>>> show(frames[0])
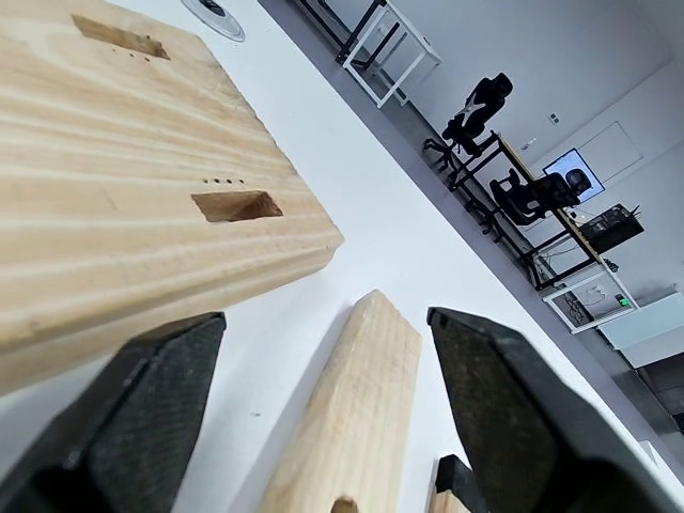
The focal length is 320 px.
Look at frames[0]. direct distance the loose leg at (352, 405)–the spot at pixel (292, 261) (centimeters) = 6.8
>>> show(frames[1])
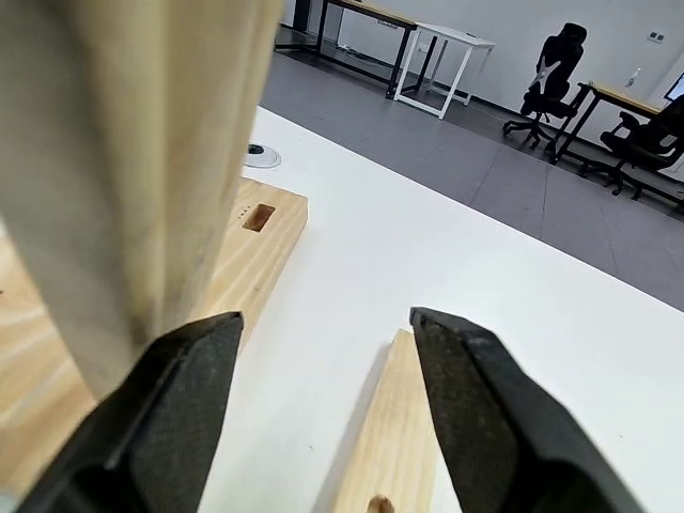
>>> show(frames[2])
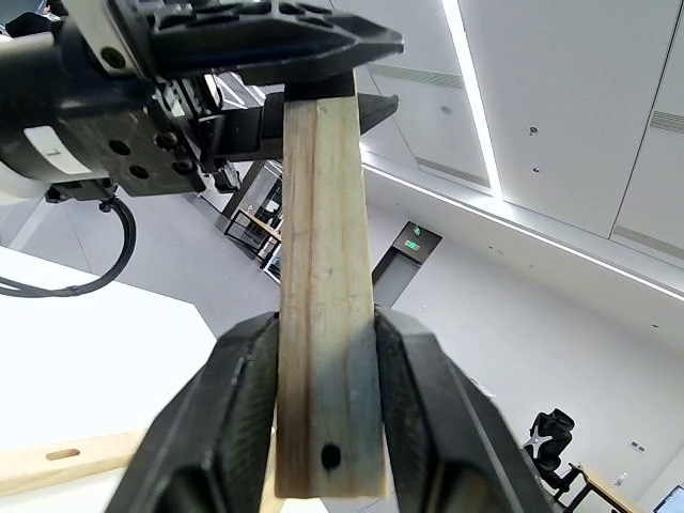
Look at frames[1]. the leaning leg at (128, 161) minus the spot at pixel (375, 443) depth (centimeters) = -8.9
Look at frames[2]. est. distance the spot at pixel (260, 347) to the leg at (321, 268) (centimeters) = 3.3
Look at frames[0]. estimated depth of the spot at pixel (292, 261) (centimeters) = 15.0
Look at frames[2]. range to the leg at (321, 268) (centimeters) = 10.1
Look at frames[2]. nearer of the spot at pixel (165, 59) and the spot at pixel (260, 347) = spot at pixel (260, 347)
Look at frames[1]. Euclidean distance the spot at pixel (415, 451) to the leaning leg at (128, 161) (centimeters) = 14.8
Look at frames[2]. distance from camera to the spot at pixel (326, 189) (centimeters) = 11.3
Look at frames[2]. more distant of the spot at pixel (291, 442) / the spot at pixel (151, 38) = spot at pixel (151, 38)
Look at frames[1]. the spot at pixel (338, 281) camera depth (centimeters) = 24.4
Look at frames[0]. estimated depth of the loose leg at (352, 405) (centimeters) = 12.9
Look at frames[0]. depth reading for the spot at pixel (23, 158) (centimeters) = 8.6
